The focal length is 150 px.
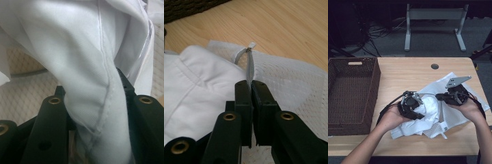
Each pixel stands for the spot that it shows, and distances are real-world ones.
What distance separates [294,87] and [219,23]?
0.718ft

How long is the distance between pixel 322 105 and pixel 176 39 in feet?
1.003

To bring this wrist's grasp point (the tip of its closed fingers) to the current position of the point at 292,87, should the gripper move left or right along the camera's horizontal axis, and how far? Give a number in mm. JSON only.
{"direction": "right", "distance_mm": 77}

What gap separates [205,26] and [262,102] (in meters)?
0.304

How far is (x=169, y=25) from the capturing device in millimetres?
325

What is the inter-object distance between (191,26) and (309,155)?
348 mm

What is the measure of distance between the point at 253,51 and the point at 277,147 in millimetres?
248

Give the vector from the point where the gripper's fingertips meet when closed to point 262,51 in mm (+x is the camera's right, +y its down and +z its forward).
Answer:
(30, -68, 190)

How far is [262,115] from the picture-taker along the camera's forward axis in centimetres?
7.7

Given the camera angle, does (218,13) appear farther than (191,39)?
Yes

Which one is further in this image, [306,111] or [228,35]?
[228,35]

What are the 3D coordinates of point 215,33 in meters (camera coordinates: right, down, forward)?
(-0.068, -0.107, 0.321)

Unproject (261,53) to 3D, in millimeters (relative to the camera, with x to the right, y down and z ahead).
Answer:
(30, -58, 299)

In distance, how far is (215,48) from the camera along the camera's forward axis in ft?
0.974

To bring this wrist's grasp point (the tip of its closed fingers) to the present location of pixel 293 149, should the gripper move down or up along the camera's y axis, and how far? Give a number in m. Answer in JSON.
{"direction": "down", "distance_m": 0.017}

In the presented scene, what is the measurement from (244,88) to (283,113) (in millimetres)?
33

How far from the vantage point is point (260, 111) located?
3.03 inches

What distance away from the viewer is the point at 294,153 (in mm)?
53

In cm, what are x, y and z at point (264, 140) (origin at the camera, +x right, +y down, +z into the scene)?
(0.9, 3.1, 7.8)

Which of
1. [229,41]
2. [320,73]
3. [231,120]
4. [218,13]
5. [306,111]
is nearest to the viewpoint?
[231,120]

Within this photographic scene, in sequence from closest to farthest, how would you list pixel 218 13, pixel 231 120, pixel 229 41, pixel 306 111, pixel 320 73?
1. pixel 231 120
2. pixel 306 111
3. pixel 320 73
4. pixel 229 41
5. pixel 218 13

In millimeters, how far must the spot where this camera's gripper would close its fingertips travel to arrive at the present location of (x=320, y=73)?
212

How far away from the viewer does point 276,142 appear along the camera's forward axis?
0.070m

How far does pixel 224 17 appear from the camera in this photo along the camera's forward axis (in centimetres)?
34.8

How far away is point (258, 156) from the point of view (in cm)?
20.4

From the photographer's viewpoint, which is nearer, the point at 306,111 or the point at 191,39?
the point at 306,111

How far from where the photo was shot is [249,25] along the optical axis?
0.339 m
